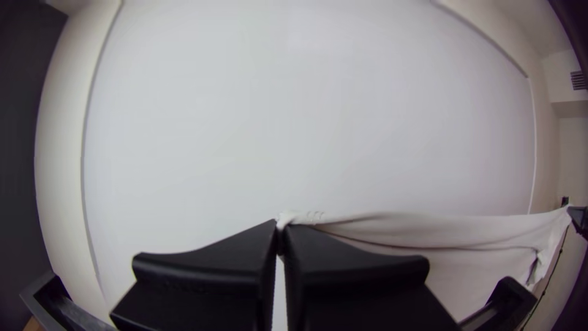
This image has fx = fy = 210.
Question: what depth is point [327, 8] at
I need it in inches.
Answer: 16.5 in

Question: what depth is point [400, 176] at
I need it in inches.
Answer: 16.7 in

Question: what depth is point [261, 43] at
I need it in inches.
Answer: 17.0 in

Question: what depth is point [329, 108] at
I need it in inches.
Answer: 16.8 in

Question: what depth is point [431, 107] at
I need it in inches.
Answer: 16.1 in

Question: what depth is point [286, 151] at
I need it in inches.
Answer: 17.2 in

